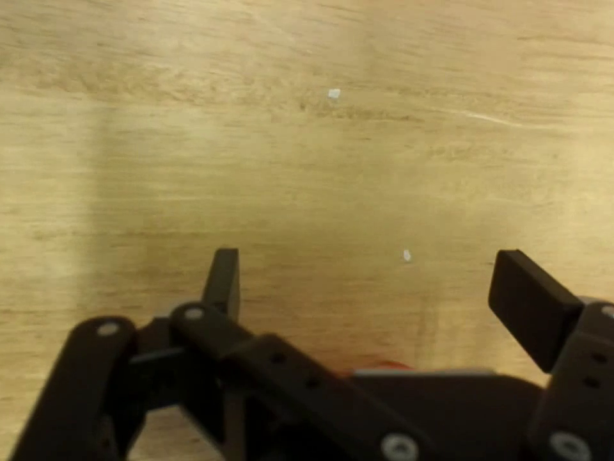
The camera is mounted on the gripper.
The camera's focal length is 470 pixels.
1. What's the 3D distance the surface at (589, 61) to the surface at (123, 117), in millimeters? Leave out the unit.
212
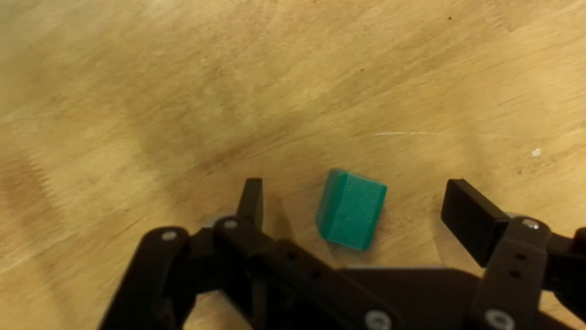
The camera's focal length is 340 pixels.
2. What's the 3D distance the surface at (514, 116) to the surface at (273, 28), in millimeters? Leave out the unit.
147
